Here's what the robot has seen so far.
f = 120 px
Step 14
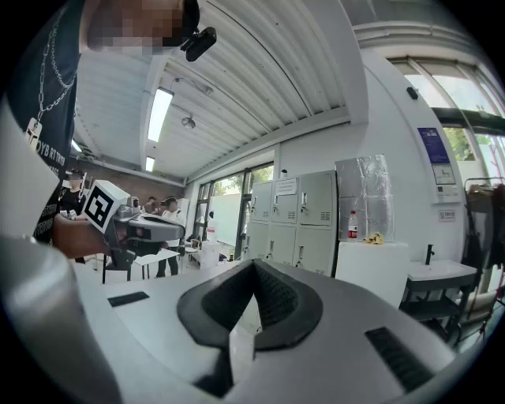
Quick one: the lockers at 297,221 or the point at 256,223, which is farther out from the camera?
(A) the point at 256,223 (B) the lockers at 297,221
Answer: (A) the point at 256,223
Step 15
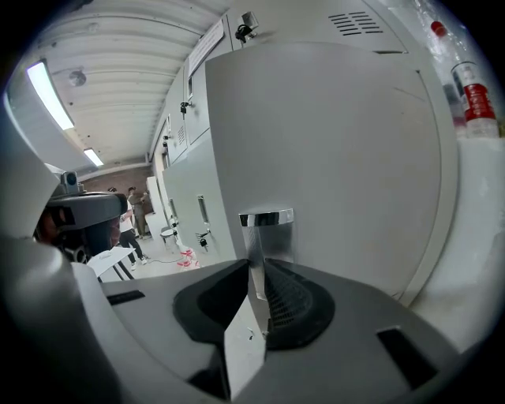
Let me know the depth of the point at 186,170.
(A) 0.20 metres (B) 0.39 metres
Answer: (B) 0.39 metres
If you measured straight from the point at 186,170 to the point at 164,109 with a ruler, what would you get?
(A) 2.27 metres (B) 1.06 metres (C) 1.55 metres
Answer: (A) 2.27 metres
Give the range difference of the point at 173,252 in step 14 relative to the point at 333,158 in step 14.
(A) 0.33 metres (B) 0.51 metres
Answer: (A) 0.33 metres
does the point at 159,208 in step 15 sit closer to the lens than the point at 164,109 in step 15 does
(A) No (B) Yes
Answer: (A) No
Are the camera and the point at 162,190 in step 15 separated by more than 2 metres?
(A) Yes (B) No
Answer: (A) Yes
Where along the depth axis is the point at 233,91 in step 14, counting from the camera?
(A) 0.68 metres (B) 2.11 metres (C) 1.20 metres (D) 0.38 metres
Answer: (C) 1.20 metres
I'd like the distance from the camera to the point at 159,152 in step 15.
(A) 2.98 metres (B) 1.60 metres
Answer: (A) 2.98 metres
